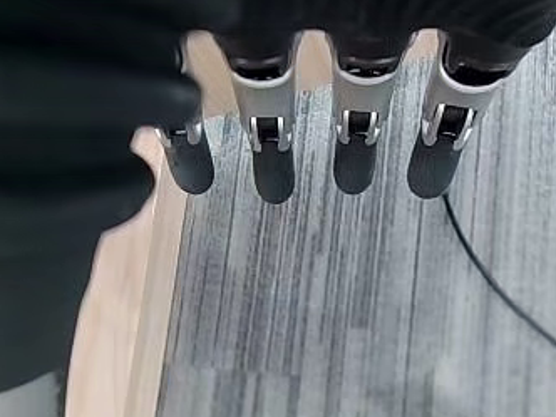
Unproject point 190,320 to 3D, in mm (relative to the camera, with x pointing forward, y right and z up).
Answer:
(723, -124, -156)

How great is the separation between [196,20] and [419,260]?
2.027 ft

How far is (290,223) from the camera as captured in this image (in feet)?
2.368

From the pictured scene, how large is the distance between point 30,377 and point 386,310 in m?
0.607

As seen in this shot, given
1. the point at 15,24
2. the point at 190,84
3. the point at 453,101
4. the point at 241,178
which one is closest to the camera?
the point at 15,24

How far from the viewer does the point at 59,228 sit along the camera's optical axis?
0.198 feet

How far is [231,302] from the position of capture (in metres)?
0.711

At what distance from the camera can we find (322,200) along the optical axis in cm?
71.9

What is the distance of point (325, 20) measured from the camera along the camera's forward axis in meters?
0.085

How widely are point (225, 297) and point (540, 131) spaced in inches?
17.00

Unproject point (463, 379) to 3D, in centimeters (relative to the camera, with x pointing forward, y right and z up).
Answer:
(58.8, 20.8, -19.2)

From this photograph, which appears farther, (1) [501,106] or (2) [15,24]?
(1) [501,106]

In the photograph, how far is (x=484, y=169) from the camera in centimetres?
66.5

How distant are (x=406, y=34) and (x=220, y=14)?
0.037 m

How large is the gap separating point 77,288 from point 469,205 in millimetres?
640

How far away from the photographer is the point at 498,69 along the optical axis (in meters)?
0.126

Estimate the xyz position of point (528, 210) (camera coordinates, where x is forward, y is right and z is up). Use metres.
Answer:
(0.633, 0.284, -0.005)

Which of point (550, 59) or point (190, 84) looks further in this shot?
point (550, 59)

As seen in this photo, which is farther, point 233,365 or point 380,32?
point 233,365

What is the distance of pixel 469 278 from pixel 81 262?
61.4 cm

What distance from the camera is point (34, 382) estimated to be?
0.066 metres

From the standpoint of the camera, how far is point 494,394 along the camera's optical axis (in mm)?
573

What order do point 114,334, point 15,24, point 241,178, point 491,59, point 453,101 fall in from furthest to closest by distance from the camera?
point 241,178, point 114,334, point 453,101, point 491,59, point 15,24
